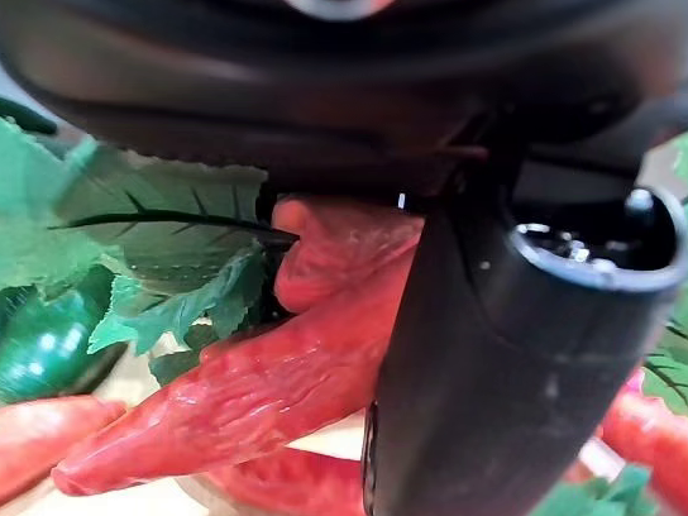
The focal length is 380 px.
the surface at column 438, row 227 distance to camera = 58 millimetres
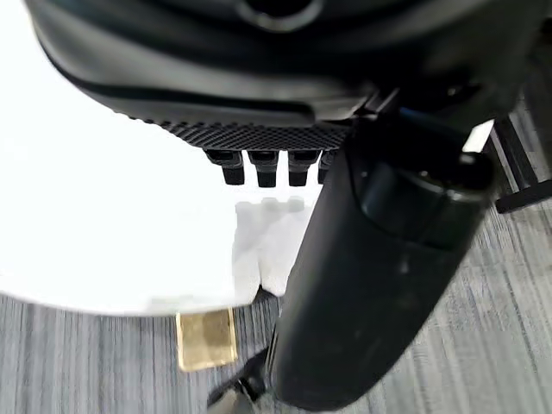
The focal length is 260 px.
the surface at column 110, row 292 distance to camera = 223 millimetres
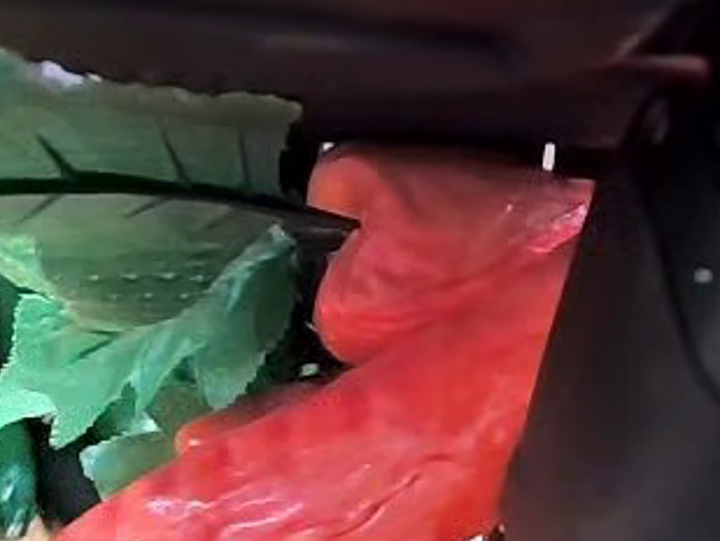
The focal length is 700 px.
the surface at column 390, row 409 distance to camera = 88 millimetres
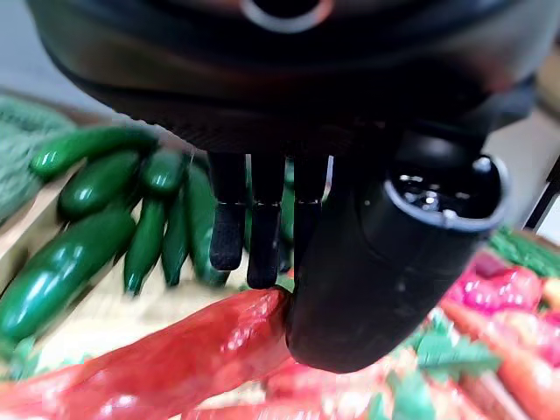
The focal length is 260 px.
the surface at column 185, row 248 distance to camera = 302 millimetres
